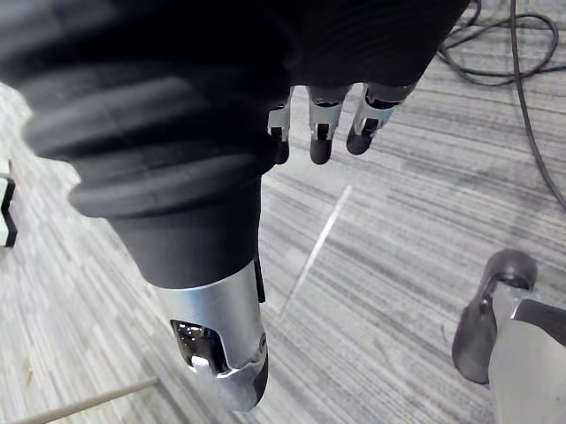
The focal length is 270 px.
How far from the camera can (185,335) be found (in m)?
0.07

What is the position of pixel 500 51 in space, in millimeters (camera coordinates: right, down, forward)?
(354, -269, 414)

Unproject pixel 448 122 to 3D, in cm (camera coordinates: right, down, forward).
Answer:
(28.9, -16.6, 44.6)

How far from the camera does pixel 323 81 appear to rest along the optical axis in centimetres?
8.1

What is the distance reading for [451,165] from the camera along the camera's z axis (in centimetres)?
43.6

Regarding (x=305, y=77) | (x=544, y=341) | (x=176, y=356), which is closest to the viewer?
(x=305, y=77)

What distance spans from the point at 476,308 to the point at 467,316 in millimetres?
20

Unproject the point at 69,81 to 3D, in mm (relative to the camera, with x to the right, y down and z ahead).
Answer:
(-34, -23, 43)

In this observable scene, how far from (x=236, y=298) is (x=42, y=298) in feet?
6.39

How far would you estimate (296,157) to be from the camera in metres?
0.61

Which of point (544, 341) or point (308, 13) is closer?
point (308, 13)

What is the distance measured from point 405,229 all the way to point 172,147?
47.9 cm

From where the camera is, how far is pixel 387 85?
9.4 centimetres

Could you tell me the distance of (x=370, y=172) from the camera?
511 millimetres

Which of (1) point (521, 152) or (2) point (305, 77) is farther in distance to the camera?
(1) point (521, 152)

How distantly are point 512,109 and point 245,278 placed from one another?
52.5 cm

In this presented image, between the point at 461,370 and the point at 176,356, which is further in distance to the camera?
the point at 176,356

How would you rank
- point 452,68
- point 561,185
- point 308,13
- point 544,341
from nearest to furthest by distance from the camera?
point 308,13
point 544,341
point 561,185
point 452,68

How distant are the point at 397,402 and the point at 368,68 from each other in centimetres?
51.8

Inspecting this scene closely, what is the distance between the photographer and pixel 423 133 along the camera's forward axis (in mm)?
466

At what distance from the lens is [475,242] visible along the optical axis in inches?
15.99

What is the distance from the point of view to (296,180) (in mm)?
601

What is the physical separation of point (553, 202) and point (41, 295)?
6.901 ft
